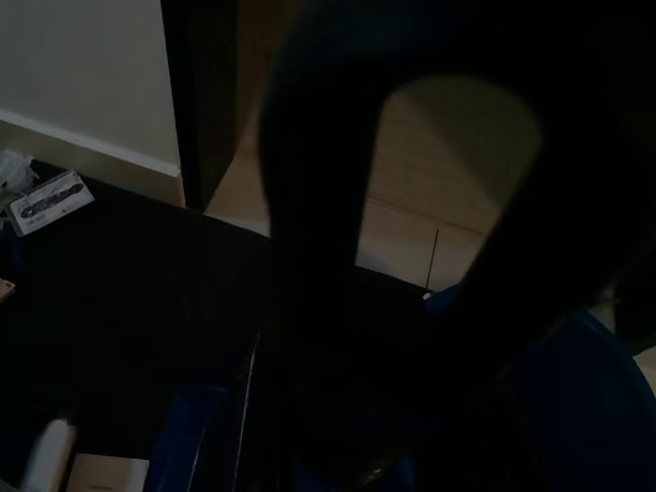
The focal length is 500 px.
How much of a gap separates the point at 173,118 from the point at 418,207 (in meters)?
0.448

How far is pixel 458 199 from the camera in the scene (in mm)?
918

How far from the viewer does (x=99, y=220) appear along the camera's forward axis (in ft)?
2.502

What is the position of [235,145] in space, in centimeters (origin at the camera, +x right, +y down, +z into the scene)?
(-16.4, -17.7, 87.1)

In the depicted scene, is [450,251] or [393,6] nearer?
[393,6]

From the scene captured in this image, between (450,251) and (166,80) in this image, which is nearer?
(166,80)

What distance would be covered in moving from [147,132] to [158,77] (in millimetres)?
116

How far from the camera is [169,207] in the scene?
80.2cm

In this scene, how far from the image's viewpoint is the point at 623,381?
491 millimetres

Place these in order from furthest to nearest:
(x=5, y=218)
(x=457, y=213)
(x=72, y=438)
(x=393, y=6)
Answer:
(x=457, y=213)
(x=5, y=218)
(x=72, y=438)
(x=393, y=6)

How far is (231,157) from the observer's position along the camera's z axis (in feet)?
2.834

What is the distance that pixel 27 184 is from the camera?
765mm

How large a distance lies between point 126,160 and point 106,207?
9.2 centimetres

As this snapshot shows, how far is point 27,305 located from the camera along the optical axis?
0.671 m

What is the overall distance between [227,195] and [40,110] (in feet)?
1.002

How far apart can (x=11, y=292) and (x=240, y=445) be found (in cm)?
74.5

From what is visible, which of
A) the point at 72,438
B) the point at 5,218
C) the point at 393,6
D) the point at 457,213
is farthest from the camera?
the point at 457,213

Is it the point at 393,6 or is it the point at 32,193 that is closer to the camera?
the point at 393,6

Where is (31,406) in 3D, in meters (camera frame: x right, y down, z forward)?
(-0.372, 0.201, 0.608)

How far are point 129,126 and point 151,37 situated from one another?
0.175m

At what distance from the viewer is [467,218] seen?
900 mm

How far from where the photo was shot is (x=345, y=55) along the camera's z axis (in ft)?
0.136

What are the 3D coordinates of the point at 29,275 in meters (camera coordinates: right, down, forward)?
(-0.429, 0.042, 0.695)
